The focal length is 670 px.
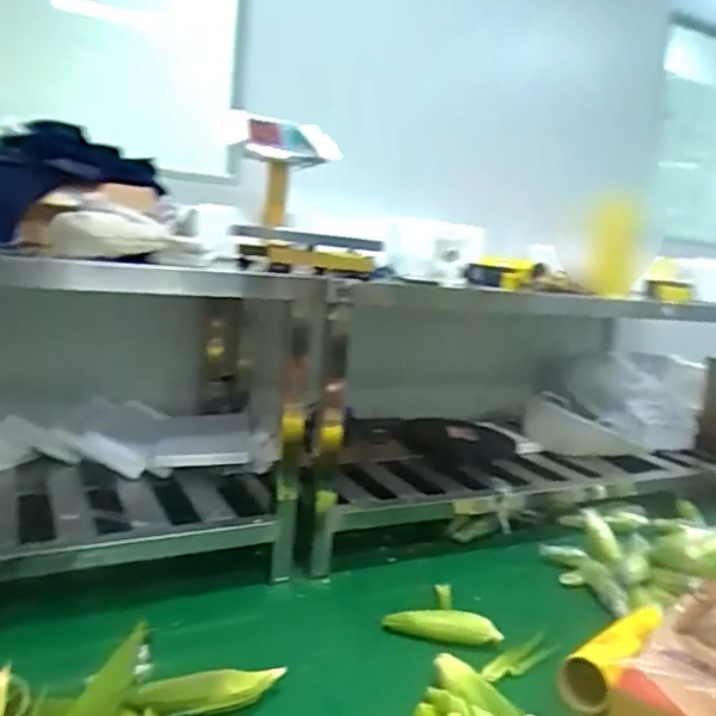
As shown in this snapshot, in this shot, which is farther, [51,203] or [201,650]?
[51,203]

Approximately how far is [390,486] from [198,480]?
0.632m

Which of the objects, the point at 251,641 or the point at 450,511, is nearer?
the point at 251,641

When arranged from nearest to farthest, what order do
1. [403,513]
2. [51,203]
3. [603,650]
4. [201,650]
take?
[603,650], [201,650], [51,203], [403,513]

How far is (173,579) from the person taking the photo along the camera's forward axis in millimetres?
1548

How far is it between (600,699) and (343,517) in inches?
31.89

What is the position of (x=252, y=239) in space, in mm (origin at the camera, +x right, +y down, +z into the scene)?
(-273, -307, 1722)

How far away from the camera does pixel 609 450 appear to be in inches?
93.87

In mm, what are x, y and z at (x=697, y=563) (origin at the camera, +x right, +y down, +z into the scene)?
(846, 513, 1661)

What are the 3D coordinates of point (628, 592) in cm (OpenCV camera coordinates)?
(68.5, 59.4, 168.8)

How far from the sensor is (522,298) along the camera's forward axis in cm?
195.4

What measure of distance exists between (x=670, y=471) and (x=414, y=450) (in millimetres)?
936

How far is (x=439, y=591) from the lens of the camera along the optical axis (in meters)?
1.687

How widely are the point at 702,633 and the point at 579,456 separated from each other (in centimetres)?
118.2

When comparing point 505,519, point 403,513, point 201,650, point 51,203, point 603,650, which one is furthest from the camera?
point 505,519

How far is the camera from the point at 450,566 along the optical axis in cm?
186.2

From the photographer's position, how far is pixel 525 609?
1.730 meters

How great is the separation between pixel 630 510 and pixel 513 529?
1.484ft

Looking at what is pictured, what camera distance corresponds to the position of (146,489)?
6.258ft

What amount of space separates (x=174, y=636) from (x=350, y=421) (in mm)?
1073

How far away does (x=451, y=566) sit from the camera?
1.864 meters

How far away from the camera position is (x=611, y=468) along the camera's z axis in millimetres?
2402

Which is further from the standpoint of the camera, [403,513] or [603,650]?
[403,513]
